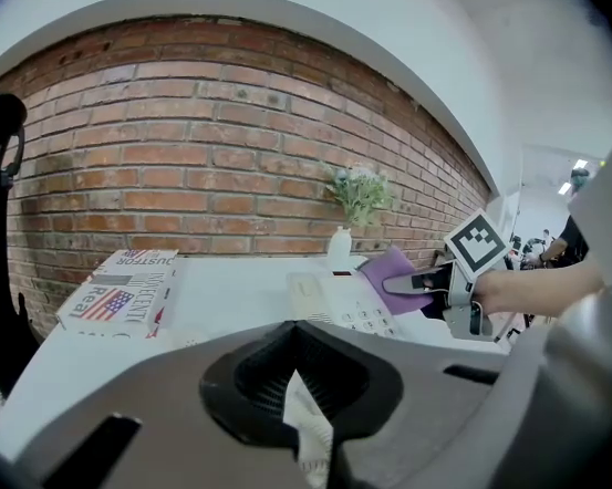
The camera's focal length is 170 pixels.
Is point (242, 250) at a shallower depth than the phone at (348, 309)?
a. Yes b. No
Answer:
b. No
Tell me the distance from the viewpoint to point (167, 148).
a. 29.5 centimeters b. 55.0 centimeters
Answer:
a. 29.5 centimeters
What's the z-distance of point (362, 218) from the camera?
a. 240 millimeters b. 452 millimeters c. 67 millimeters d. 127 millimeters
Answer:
b. 452 millimeters
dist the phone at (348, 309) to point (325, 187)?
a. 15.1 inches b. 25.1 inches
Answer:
a. 15.1 inches
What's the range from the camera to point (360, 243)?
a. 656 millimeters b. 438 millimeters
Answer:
a. 656 millimeters
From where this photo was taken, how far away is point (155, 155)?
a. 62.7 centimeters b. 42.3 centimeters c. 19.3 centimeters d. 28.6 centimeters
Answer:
d. 28.6 centimeters
